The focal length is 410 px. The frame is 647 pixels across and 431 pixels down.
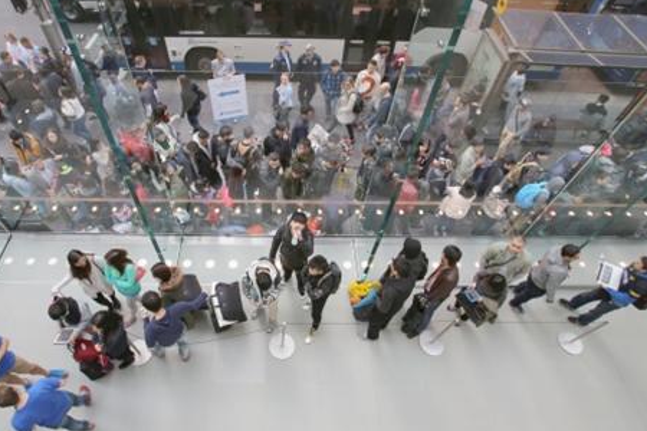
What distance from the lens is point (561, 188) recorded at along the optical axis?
5.14m

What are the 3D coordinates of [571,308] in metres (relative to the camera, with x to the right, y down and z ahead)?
(2.71, 1.01, 4.90)

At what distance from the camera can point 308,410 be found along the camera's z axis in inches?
158

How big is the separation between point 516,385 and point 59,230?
541 cm

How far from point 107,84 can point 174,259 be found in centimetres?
213

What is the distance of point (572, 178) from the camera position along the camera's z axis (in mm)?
4996

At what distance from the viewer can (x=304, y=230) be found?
402 centimetres

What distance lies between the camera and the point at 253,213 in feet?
15.9

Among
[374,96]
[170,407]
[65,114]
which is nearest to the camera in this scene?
[170,407]

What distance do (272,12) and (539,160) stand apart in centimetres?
515

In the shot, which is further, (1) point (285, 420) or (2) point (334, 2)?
(2) point (334, 2)

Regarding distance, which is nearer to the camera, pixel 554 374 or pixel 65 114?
pixel 554 374

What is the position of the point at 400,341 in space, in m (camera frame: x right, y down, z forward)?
(0.79, 1.32, 4.53)

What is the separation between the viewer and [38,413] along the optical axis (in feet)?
9.92

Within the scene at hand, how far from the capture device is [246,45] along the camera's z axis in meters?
7.89

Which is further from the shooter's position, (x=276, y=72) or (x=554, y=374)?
(x=276, y=72)

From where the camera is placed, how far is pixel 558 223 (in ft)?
17.1

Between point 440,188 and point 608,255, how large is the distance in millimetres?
2211

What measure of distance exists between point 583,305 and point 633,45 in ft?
17.4

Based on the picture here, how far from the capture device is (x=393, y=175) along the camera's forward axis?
4771 millimetres

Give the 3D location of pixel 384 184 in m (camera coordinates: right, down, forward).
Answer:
(0.67, -0.36, 4.73)

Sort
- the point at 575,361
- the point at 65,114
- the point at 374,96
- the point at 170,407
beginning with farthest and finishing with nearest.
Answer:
the point at 374,96 → the point at 65,114 → the point at 575,361 → the point at 170,407

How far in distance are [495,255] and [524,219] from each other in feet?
4.31
